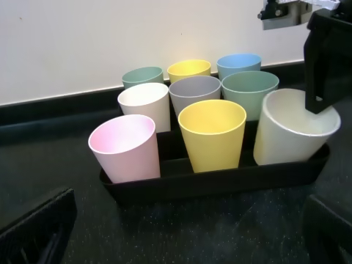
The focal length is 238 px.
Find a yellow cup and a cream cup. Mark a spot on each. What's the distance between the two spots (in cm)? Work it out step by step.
Yellow cup: at (212, 136), depth ≈ 25.8 cm
Cream cup: at (291, 136), depth ≈ 25.1 cm
Offset in the image plane ≈ 8.3 cm
Depth offset = 25.8 − 25.1 = 0.7 cm
Distance = √(offset in the image plane² + depth offset²) = √(8.3² + 0.7²) = 8.3 cm
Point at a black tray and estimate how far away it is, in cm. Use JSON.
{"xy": [211, 186], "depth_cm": 28.8}
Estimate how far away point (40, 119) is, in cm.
57.2
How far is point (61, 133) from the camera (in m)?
0.505
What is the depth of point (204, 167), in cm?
29.5
